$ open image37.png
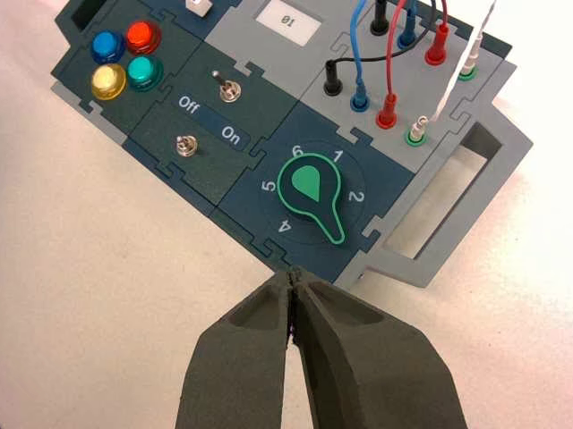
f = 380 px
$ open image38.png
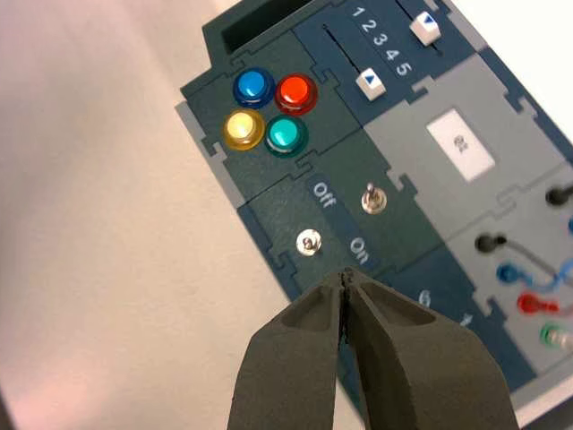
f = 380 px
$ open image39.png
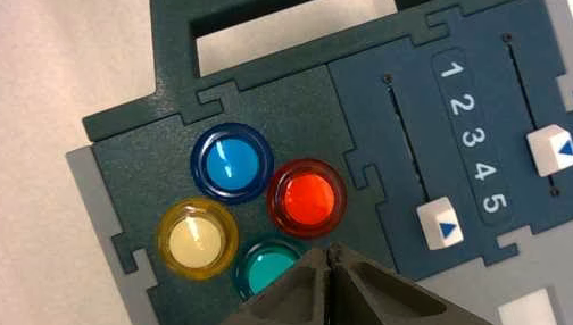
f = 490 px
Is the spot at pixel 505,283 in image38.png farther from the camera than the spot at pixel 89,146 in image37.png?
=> No
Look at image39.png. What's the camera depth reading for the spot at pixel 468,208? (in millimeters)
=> 207 millimeters
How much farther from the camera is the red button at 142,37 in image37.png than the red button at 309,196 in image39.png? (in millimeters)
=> 121 millimeters
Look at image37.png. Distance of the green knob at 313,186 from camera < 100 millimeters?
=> No
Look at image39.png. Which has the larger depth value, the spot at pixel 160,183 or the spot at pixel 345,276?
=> The spot at pixel 160,183
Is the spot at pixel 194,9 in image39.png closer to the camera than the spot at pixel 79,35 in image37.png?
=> Yes
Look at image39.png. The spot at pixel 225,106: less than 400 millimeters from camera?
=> Yes
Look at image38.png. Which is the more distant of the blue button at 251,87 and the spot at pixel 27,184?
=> The spot at pixel 27,184
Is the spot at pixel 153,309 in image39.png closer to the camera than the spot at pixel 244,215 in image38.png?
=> Yes
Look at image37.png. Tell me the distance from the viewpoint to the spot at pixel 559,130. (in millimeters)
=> 331 millimeters
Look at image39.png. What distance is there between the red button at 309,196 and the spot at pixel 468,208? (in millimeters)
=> 72 millimeters
